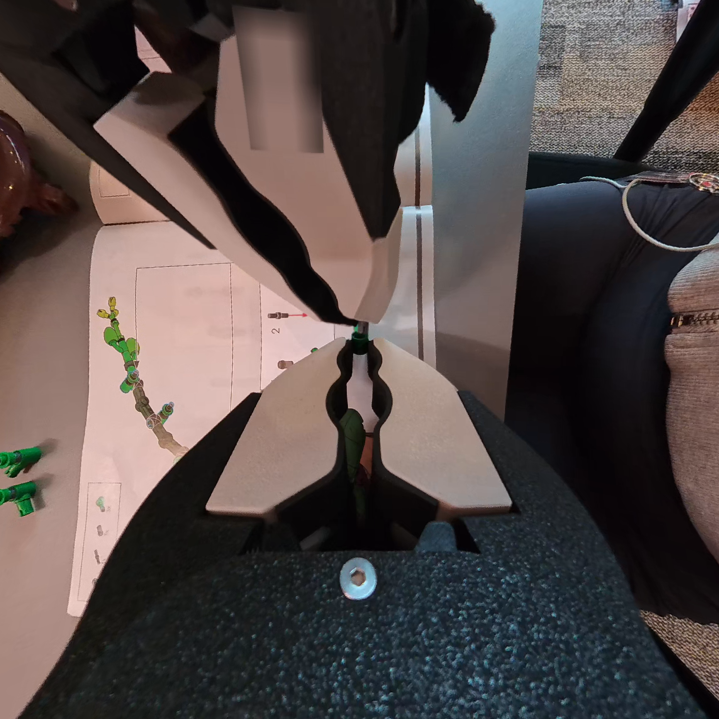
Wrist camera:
Euclidean distance the small green connector located at <360, 346> to the table located at <36, 393>: 18 cm
camera-nearest of the table located at <36, 393> and the small green connector located at <360, 346>: The small green connector
more distant: the point at <355, 190> or the point at <85, 211>: The point at <85, 211>
the point at <514, 323> z distance from camera: 26 cm
